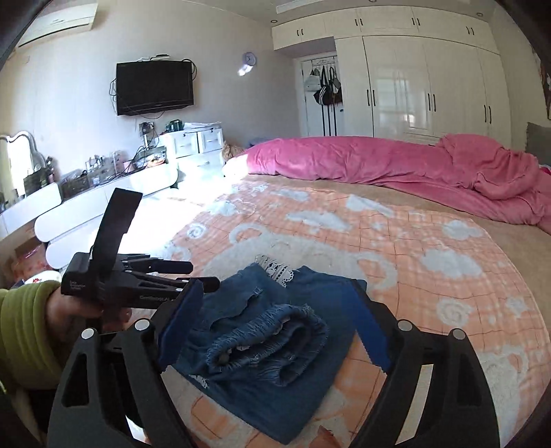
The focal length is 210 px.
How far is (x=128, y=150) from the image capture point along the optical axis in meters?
1.39

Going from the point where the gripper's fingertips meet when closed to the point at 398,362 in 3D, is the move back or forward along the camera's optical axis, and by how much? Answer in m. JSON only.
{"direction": "back", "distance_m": 0.080}

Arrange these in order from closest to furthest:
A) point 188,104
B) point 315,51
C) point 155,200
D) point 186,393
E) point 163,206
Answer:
1. point 186,393
2. point 163,206
3. point 155,200
4. point 188,104
5. point 315,51

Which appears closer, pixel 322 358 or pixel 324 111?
pixel 322 358

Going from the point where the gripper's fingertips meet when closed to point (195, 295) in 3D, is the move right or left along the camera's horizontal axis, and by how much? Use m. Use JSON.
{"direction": "left", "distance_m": 0.041}

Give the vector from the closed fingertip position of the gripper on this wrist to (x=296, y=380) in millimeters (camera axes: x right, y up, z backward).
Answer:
(22, -118, -41)

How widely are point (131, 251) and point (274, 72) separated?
3.17m

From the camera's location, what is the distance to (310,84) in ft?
9.51

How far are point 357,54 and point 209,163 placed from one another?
2.32 metres

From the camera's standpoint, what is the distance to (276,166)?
100.3 centimetres

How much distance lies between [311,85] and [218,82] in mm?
1757

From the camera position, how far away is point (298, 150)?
3.126ft

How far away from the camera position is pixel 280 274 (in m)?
0.30

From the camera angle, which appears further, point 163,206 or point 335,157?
point 335,157

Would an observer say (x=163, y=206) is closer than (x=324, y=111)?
Yes

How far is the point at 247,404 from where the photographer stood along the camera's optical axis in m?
0.15

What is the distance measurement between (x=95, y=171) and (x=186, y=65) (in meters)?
1.27

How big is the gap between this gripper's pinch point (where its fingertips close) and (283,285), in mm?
161

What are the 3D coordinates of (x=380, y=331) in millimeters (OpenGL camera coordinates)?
(42, -41, -69)

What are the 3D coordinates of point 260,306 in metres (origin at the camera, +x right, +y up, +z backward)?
(-0.014, -0.088, -0.222)

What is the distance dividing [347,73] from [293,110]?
1.23 meters

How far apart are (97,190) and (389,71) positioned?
3.14 meters

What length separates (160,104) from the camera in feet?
4.67

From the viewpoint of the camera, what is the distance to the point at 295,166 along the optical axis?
947 millimetres

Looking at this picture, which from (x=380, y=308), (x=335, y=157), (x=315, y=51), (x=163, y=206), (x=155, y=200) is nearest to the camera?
(x=380, y=308)

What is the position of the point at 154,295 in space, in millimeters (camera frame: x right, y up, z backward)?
(-103, -59, -155)

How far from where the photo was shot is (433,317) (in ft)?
0.70
